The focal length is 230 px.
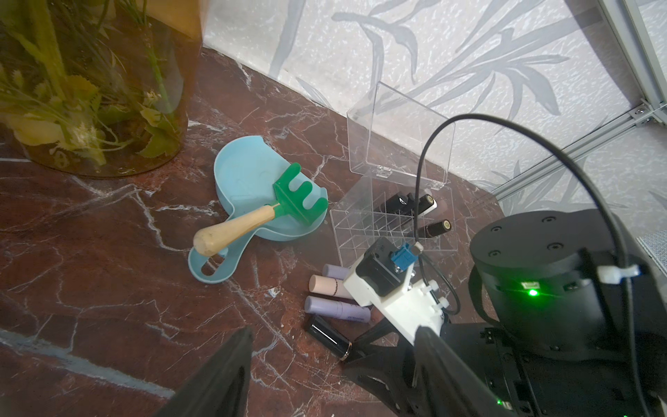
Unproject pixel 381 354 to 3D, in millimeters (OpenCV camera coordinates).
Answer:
(44, 122, 207)

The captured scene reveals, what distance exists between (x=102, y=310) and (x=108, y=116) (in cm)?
14.8

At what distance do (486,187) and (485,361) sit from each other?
0.813m

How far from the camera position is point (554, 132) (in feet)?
2.130

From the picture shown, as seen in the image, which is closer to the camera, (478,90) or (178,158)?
(178,158)

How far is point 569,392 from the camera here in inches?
5.24

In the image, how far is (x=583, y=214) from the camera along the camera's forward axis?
12.8 cm

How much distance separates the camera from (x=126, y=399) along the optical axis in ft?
0.537

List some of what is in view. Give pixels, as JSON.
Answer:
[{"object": "organizer", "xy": [360, 223]}]

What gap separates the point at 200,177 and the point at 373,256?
0.215 metres

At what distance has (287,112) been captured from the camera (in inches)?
16.15

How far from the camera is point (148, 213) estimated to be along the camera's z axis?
225 millimetres

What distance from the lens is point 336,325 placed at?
272 mm

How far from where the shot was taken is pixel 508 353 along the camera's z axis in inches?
6.15

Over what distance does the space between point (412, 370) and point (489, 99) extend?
604 millimetres

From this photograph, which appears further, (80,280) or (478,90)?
(478,90)

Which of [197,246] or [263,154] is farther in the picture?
[263,154]

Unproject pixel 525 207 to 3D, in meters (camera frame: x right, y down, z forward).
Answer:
(0.635, 0.001, 0.767)
